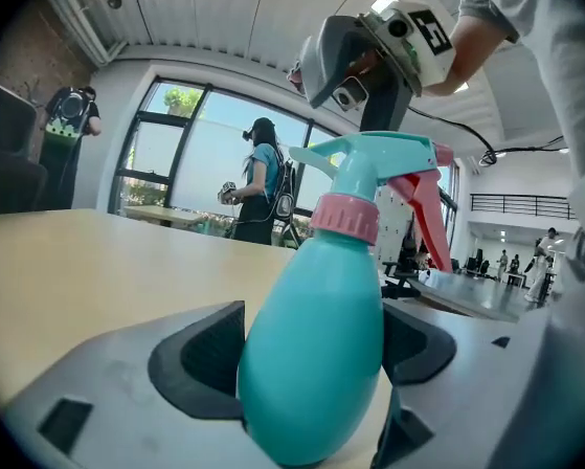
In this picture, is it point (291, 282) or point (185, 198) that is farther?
point (185, 198)

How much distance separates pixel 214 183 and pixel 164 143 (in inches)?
38.57

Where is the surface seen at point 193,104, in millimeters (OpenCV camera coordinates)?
(-1534, -1917, 1733)

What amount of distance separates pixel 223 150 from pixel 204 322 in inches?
98.93

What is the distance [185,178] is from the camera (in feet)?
6.326

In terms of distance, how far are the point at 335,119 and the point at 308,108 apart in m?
0.478

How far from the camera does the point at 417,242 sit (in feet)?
8.683

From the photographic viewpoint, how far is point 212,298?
0.251 m

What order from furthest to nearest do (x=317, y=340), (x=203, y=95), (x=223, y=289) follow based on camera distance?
1. (x=203, y=95)
2. (x=223, y=289)
3. (x=317, y=340)

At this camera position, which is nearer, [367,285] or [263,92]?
[367,285]

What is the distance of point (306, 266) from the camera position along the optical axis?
7.7cm

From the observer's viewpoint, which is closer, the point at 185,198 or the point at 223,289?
the point at 223,289

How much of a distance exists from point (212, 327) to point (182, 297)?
0.679 ft

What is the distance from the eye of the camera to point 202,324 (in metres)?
0.076

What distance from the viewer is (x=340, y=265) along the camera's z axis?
7.3 centimetres

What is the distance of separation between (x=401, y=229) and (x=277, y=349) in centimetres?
287.7

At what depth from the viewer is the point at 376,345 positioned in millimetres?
71

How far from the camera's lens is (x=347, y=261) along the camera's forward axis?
7.3cm

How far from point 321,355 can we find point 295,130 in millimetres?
2854

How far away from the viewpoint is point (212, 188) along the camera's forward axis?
81.98 inches

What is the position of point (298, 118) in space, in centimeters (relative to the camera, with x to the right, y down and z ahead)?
(8.0, -191.9, 224.4)

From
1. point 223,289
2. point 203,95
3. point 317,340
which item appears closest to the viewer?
point 317,340

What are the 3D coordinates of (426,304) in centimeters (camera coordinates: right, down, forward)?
(206.9, 113.3, 189.6)
